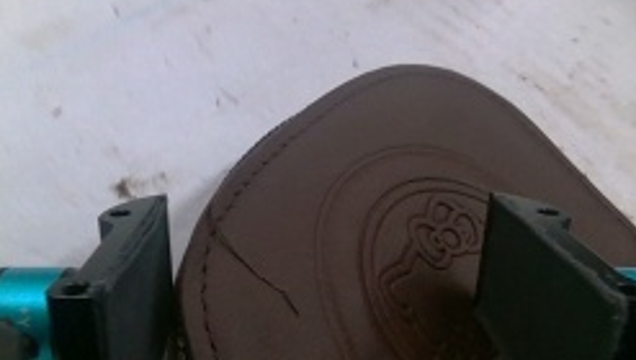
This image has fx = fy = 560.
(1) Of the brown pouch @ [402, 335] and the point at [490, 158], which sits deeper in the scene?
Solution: point at [490, 158]
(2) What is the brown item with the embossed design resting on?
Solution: It is resting on a white, marked surface.
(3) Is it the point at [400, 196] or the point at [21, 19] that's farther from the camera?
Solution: point at [21, 19]
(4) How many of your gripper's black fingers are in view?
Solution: Two fingers
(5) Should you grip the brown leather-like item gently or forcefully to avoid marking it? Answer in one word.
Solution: Gently
